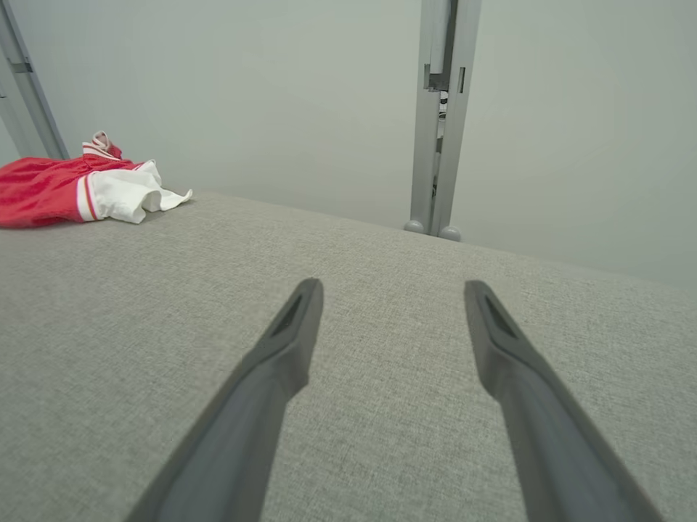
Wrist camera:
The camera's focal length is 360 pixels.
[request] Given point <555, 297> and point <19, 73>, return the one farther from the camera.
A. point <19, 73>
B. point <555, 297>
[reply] A
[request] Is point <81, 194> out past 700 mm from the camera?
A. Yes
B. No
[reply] B
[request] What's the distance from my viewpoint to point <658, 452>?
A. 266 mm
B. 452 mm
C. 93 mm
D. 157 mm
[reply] D
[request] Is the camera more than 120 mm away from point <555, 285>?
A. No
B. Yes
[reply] B
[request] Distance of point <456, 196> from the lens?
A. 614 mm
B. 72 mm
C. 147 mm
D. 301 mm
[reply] A
